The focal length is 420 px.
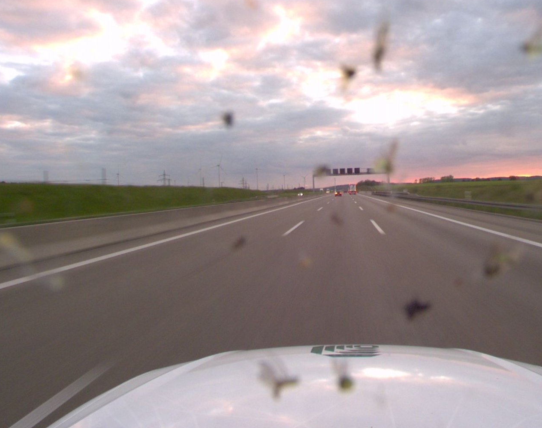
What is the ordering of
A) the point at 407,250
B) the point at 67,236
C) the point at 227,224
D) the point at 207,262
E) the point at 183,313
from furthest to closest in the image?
the point at 227,224 → the point at 67,236 → the point at 407,250 → the point at 207,262 → the point at 183,313

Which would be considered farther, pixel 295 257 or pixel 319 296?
pixel 295 257

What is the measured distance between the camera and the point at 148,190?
71.2 meters

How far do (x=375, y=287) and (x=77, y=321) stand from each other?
3.96 m

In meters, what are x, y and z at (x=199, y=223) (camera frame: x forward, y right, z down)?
(20.56, -3.17, 0.40)

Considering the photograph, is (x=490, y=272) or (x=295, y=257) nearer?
(x=490, y=272)

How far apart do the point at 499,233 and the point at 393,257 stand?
6342 mm

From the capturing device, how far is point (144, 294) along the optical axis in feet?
22.1

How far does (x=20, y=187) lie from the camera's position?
4653cm

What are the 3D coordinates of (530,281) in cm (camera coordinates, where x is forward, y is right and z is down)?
(621, 421, 109)

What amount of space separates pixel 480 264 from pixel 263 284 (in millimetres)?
4297

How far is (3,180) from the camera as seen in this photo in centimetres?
4577

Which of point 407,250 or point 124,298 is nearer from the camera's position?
point 124,298

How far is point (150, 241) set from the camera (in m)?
13.8

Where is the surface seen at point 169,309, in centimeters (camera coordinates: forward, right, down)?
(576, -125, 120)

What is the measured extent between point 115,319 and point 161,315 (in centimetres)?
51

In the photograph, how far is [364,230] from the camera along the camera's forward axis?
606 inches

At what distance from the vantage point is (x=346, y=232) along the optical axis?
1472 cm

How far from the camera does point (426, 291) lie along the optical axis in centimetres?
589

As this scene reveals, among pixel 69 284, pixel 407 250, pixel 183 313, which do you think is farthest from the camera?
pixel 407 250

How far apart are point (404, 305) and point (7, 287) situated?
21.0 ft

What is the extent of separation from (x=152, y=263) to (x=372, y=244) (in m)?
5.60

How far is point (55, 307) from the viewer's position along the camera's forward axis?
6.28 m
